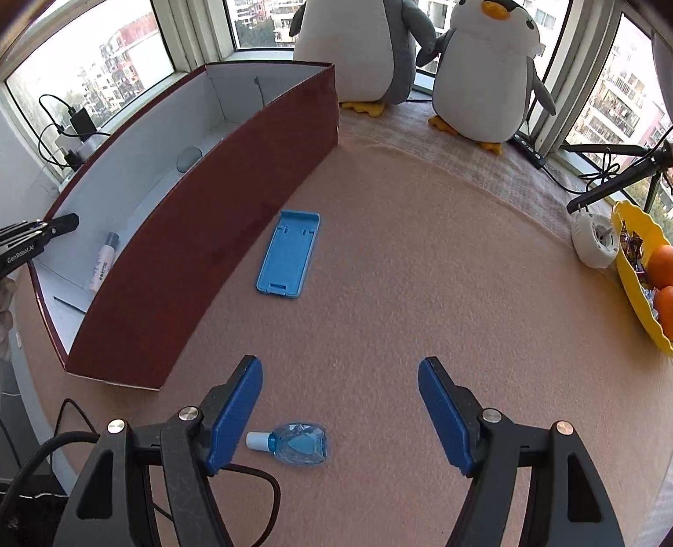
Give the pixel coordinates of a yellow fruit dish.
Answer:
(637,283)

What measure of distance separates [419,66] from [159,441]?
0.414 meters

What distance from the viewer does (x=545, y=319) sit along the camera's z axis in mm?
192

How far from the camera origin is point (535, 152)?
28.5 cm

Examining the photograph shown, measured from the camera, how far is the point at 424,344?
0.625 ft

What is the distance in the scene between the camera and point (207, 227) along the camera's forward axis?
0.170m

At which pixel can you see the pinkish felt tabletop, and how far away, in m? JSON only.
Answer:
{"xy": [426, 269], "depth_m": 0.217}

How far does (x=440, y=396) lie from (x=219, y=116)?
41.1 centimetres

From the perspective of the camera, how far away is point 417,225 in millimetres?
237

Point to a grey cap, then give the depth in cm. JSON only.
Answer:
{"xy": [112, 239], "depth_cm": 23.1}

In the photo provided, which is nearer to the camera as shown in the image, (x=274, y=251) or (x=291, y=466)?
(x=291, y=466)

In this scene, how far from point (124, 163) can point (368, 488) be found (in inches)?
15.42

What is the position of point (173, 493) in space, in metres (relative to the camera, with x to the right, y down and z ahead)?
(-0.038, 0.050, 0.038)

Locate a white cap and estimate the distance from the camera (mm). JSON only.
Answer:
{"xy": [258, 442], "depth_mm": 153}

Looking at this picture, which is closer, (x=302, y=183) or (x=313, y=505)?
(x=313, y=505)

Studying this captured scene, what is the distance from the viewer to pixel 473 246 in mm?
226

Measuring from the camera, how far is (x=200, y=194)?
0.495ft

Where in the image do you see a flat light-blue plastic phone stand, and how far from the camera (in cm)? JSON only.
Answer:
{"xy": [288, 253], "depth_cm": 22.4}

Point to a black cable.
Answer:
[276,492]

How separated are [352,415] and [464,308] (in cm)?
12.1

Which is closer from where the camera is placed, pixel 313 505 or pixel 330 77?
pixel 313 505

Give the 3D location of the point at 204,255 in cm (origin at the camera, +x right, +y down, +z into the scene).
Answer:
(-9.5, -1.4, 17.8)

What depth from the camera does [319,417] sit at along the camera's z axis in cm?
17.0
